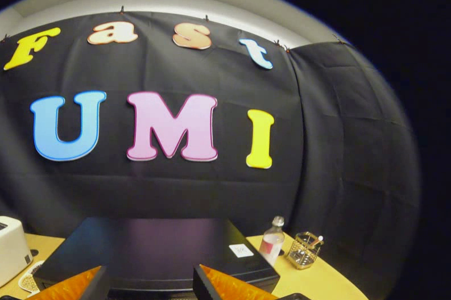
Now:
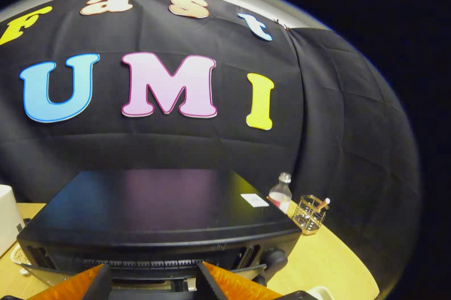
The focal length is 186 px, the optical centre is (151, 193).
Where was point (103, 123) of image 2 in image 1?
[109, 165]
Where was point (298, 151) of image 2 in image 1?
[298, 186]
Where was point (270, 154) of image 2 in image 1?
[269, 193]
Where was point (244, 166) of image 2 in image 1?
[243, 206]
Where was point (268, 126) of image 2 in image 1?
[268, 165]
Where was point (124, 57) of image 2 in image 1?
[129, 97]
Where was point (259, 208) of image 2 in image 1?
[243, 258]
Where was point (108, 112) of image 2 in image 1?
[114, 154]
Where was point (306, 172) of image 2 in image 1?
[306, 205]
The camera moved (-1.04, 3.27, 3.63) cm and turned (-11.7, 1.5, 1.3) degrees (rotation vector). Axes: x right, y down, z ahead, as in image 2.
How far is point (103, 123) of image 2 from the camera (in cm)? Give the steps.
In image 1: (109, 165)
Lens distortion: too large to triangulate
Estimated depth: about 62.5 cm
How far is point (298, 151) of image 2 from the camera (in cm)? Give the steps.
In image 1: (298, 186)
Lens distortion: too large to triangulate
Estimated depth: about 76.1 cm
